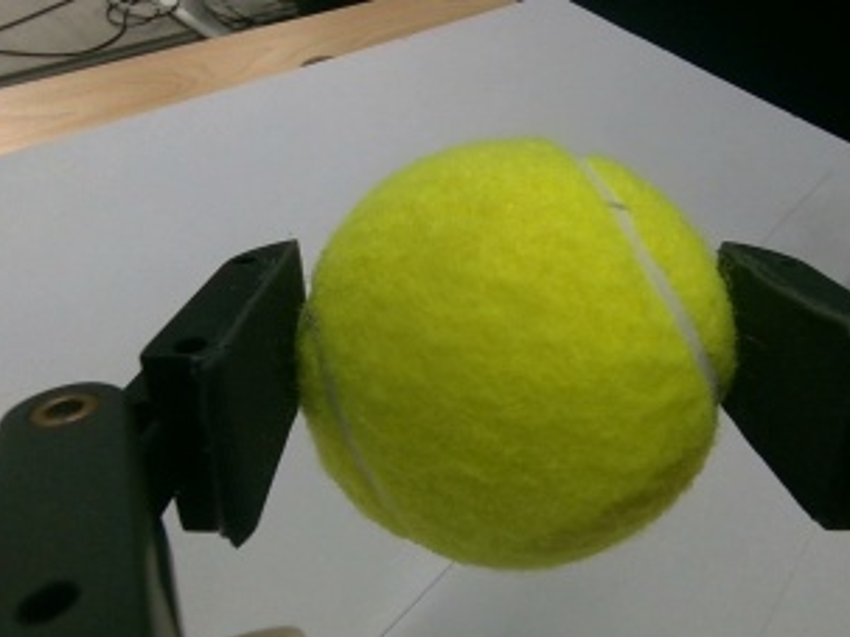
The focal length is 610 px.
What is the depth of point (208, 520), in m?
0.081
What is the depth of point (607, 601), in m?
0.207
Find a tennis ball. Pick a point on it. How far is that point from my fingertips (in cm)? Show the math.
Where the fingertips would meet: pixel (495, 310), depth ≈ 10.8 cm
Tennis ball: pixel (514, 326), depth ≈ 7.7 cm
Ahead = object depth − fingertip depth = 7.7 − 10.8 = -3.1 cm
Right of the fingertips ≈ 0.1 cm
Down from the fingertips ≈ 0.3 cm
Straight-line distance = √(ahead² + right² + down²) = √((-3.1)² + 0.1² + 0.3²) = 3.1 cm
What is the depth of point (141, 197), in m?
0.300
